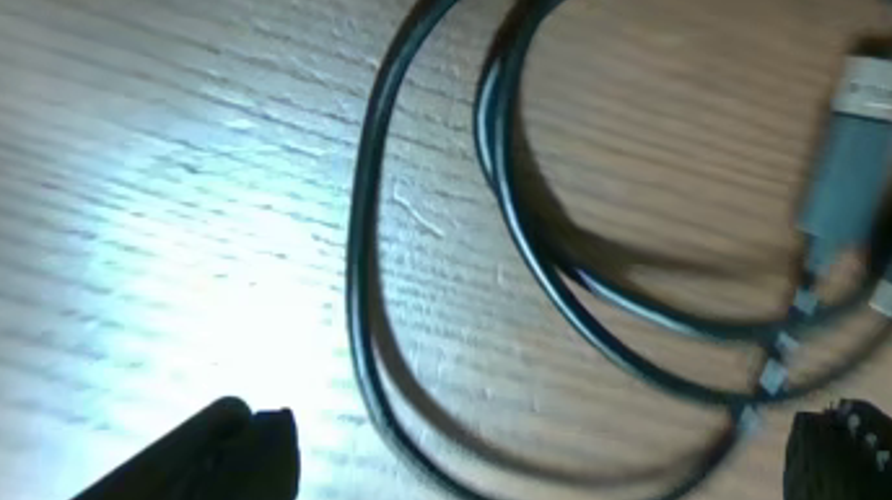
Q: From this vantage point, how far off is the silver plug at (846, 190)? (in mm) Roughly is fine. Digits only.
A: 176
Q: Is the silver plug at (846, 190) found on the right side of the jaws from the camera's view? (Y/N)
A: Y
